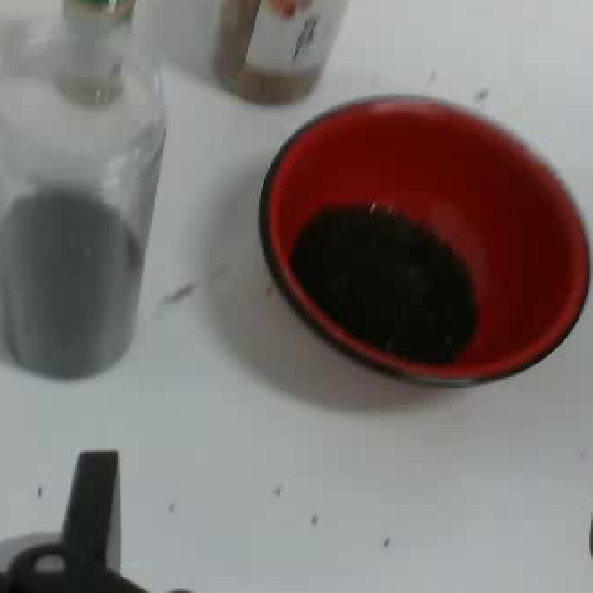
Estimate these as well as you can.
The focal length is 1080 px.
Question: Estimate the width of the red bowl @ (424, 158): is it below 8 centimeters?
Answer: No

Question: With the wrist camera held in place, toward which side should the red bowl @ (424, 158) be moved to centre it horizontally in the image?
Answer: Left

